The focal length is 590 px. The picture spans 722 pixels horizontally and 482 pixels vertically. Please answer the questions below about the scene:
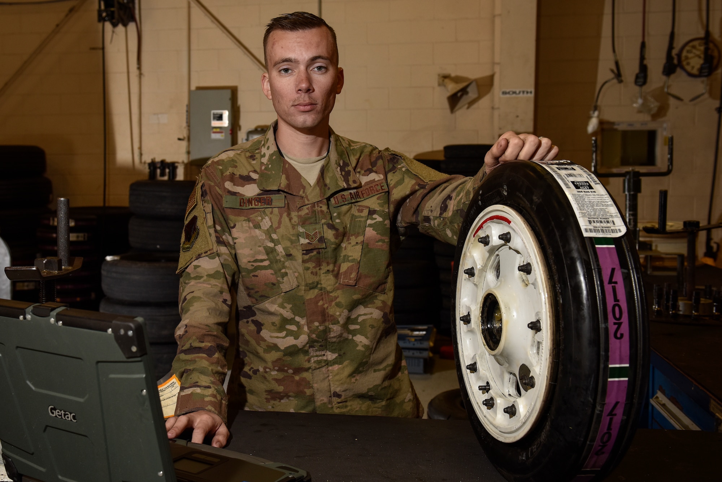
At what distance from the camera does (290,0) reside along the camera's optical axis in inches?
198

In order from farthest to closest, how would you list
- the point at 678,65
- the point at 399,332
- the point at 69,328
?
the point at 678,65, the point at 399,332, the point at 69,328

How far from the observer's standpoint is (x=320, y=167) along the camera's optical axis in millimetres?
1555

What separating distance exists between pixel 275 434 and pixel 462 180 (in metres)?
0.74

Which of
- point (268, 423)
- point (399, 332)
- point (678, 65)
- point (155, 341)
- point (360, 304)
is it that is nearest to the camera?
point (268, 423)

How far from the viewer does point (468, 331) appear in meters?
1.04

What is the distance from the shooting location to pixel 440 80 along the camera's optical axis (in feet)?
16.1

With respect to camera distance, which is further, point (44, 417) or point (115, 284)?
point (115, 284)

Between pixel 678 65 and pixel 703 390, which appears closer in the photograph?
pixel 703 390

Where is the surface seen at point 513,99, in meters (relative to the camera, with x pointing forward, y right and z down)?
(4.70, 1.22, -1.14)

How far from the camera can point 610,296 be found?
2.36 ft

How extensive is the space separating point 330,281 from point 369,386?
0.29m

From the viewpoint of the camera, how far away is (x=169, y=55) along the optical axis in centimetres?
527

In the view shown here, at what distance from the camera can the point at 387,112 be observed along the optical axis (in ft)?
16.6

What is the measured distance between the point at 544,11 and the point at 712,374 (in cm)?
429

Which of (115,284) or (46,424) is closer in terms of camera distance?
(46,424)

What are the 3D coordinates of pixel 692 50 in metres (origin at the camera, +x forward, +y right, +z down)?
(4.79, 2.71, -1.56)

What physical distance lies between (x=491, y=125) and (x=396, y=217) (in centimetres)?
362

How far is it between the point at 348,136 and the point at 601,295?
14.7ft

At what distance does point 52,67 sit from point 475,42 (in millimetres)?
3879

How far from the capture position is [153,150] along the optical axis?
5.43m

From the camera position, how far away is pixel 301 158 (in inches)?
61.2

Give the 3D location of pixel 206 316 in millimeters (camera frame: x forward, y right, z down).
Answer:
(1233, -326, 160)
